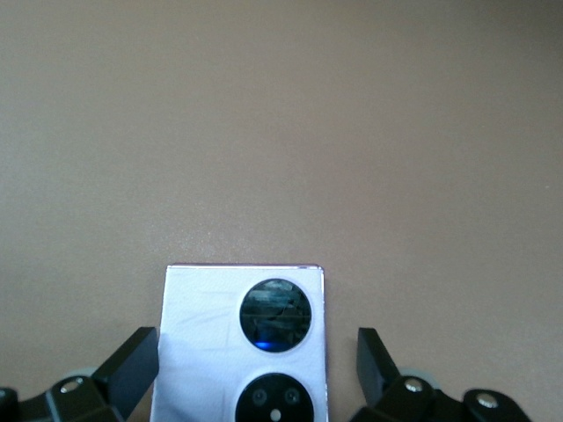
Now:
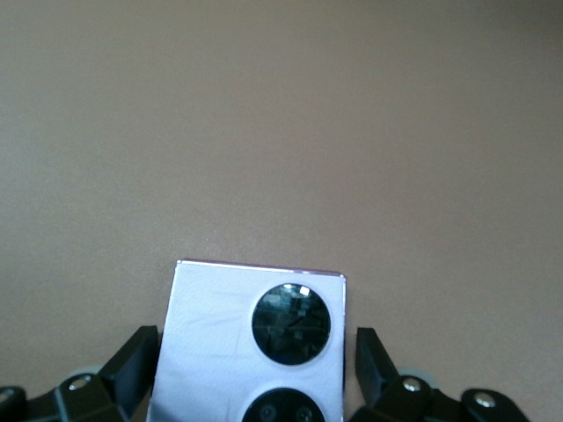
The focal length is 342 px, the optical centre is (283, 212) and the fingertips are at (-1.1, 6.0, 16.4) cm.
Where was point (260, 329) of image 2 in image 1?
[247, 322]
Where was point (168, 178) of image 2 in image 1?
[164, 183]
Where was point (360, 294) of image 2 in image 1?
[344, 290]
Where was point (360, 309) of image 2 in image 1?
[344, 303]
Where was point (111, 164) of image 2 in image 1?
[109, 171]
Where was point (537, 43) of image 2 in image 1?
[517, 45]
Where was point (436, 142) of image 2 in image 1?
[419, 144]
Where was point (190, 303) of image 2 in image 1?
[182, 304]
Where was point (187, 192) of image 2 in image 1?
[183, 196]
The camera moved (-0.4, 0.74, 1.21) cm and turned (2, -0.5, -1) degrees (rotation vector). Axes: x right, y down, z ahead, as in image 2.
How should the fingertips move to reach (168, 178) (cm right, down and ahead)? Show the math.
In image 1: (164, 183)
Lens distortion: small
With the camera's turn undone = (164, 183) rotated by (-2, 0.5, 1) degrees = (168, 193)
Parallax in y = 193 - 178 = 15 px
Pixels from centre = 193 - 212 = -19 px
Depth = (focal length * move down - pixels from centre * move ahead) / parallax = (342 * 0.74 - (-19) * 1.21) / 15 = (253.08 - (-22.99)) / 15 = 276.07 / 15 = 18.4 cm
Right of the camera = (x - centre x) * depth / focal length = (168 - 283) * 18.4 / 342 = -6.2 cm
Down from the camera = (y - centre y) * depth / focal length = (178 - 212) * 18.4 / 342 = -1.8 cm
Offset = (right, down, depth) - fingertips = (-6.2, -1.8, 18.4) - (-1.1, 6.0, 16.4) = (-5.1, -7.8, 2.0) cm
Between the fingers? no
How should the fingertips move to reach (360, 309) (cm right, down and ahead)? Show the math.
In image 1: (344, 303)
Lens distortion: small
With the camera's turn undone = (344, 303) rotated by (-2, 0.5, 1) degrees = (346, 317)
Parallax in x = 346 - 360 = -14 px
Pixels from centre = 346 - 283 = 63 px
Depth = (focal length * move right - pixels from centre * move ahead) / parallax = (342 * (-0.4) - 63 * 1.21) / (-14) = (-136.8 - 76.23) / (-14) = -213.03 / (-14) = 15.2 cm
Right of the camera = (x - centre x) * depth / focal length = (360 - 283) * 15.2 / 342 = 3.4 cm
Down from the camera = (y - centre y) * depth / focal length = (309 - 212) * 15.2 / 342 = 4.3 cm
Offset = (right, down, depth) - fingertips = (3.4, 4.3, 15.2) - (-1.1, 6.0, 16.4) = (4.5, -1.7, -1.2) cm
Between the fingers? maybe
